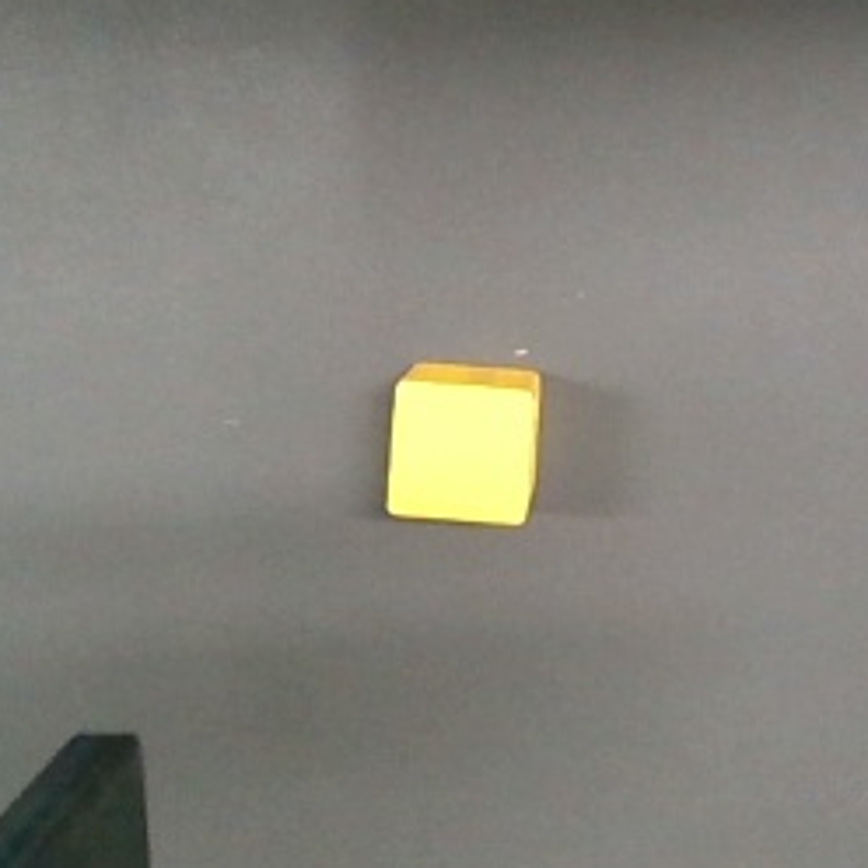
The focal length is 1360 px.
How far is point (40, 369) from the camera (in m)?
0.540
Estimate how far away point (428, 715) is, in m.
0.549
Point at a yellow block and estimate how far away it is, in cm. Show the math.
Position in the image: (467, 421)
Opposite edges: (395, 439), (538, 449)
Size in the image = sqrt((538 - 395)**2 + (449 - 439)**2) = 143 px
Actual size ~ 5.2 cm
Depth = focal length * actual size / size in the image = 1360 * 5.2 / 143 = 49.5 cm
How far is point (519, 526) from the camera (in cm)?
54.3
